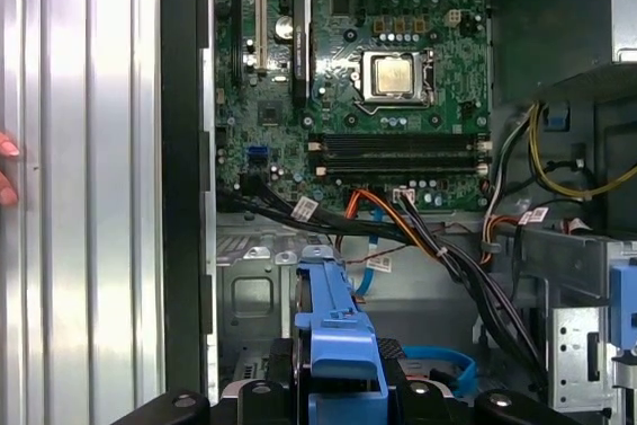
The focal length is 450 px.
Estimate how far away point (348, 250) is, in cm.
35.6
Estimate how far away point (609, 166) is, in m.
0.398
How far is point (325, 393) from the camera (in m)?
0.111
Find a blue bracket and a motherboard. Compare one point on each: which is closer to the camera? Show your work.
Blue bracket: at (347, 423), depth: about 10.7 cm
Motherboard: at (352, 74), depth: about 39.4 cm
Compare the depths: 10.7 < 39.4
Closer: blue bracket
